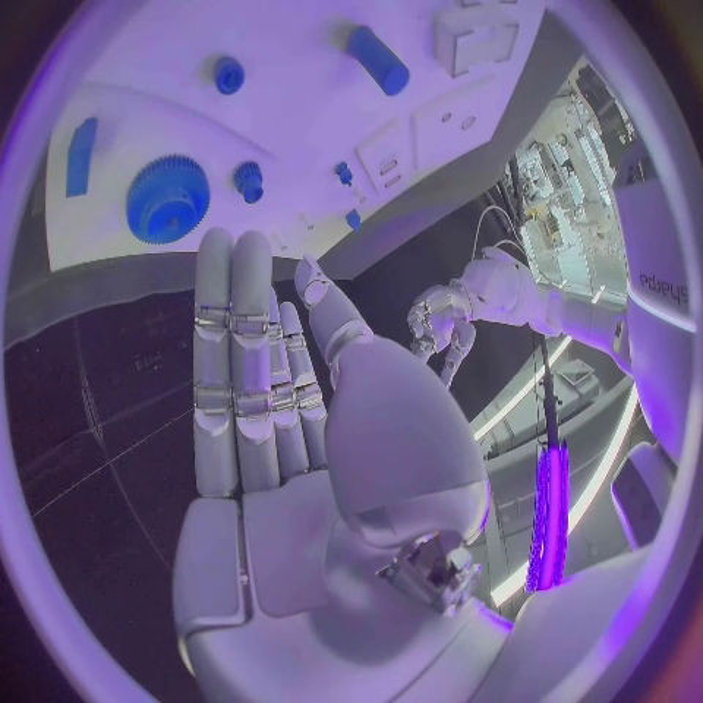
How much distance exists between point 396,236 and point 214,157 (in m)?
0.559

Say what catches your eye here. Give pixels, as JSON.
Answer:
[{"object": "board", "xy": [293, 132]}, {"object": "gear", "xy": [167, 199]}]

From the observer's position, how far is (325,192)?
0.207 meters

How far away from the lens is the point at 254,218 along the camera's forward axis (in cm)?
17.8

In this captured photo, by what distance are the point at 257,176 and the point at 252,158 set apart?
1.2 cm

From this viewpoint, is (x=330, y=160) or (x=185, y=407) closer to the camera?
(x=330, y=160)

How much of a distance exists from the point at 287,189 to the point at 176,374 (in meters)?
0.640

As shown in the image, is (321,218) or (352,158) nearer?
(352,158)

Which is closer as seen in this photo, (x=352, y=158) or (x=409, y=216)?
(x=352, y=158)

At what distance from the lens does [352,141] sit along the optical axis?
5.87 inches

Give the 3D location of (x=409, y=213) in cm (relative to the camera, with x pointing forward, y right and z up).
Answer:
(41.9, 15.5, 26.9)

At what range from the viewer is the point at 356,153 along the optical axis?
167mm

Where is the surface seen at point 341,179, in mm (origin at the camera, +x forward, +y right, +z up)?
(179, -3, 146)

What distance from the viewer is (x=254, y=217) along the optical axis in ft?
0.576

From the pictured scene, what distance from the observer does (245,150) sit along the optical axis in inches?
4.03

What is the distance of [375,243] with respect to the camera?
52.3 centimetres

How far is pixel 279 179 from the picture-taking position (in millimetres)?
150

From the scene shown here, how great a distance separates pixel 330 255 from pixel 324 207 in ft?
0.601
